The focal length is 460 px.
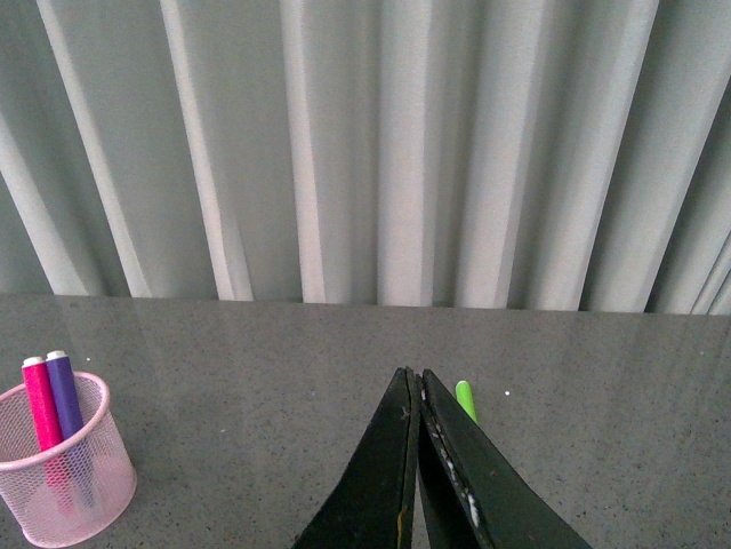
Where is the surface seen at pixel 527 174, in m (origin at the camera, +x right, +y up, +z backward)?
(0.196, 0.128, -0.553)

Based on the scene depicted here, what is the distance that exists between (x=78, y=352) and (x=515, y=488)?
0.614 metres

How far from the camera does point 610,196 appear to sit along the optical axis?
566 mm

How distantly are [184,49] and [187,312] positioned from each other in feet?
1.074

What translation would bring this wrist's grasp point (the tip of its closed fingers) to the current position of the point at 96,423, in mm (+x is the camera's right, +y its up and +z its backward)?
(-197, -78, -216)

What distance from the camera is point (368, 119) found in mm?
547

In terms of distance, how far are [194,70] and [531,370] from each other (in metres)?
0.493

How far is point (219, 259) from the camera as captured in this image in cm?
61.3

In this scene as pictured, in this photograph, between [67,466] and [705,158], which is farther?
[705,158]

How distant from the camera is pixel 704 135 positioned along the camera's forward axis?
0.488m

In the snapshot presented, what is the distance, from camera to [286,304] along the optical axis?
637 mm

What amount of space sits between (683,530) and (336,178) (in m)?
0.475

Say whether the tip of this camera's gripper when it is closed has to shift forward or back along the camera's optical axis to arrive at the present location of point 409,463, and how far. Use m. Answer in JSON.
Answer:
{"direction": "back", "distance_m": 0.029}

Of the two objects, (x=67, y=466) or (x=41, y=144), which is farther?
(x=41, y=144)

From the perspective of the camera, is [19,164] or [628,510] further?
[19,164]

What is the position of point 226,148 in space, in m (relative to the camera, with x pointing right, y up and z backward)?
(-0.166, 0.157, -0.541)

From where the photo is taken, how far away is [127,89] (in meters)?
0.522

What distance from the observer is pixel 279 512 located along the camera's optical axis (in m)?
0.362

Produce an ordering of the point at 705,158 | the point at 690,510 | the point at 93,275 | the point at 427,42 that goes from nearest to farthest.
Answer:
the point at 690,510 → the point at 427,42 → the point at 705,158 → the point at 93,275

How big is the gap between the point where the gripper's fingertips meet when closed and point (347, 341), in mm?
467

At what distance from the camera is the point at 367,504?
0.204ft

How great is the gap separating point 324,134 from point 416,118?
0.106 metres

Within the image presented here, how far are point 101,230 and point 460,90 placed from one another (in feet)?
1.722

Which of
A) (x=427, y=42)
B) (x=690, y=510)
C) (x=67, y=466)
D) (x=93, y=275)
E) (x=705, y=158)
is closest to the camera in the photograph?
(x=67, y=466)

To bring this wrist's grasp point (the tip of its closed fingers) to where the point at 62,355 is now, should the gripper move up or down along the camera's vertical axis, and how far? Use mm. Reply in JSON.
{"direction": "down", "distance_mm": 35}

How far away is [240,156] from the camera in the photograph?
55.7 cm

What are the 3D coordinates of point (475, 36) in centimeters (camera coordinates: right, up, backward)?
(11.9, 26.5, -49.0)
